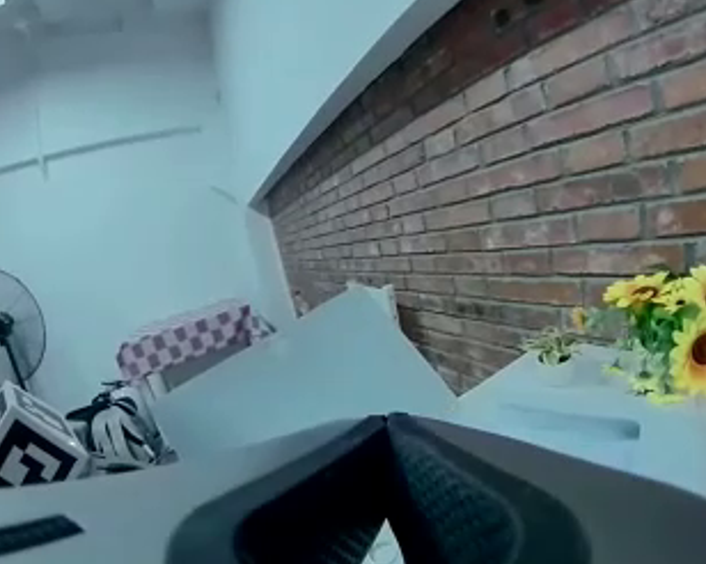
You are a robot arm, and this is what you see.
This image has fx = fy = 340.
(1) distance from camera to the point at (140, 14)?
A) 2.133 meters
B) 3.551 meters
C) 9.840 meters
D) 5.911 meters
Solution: A) 2.133 meters
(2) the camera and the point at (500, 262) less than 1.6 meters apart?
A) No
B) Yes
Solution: B) Yes
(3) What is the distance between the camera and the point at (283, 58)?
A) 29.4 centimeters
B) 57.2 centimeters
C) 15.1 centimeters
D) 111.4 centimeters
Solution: D) 111.4 centimeters
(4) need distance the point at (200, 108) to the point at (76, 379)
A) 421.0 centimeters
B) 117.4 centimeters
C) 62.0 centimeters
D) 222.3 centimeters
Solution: D) 222.3 centimeters
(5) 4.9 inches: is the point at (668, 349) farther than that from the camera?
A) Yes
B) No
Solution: A) Yes
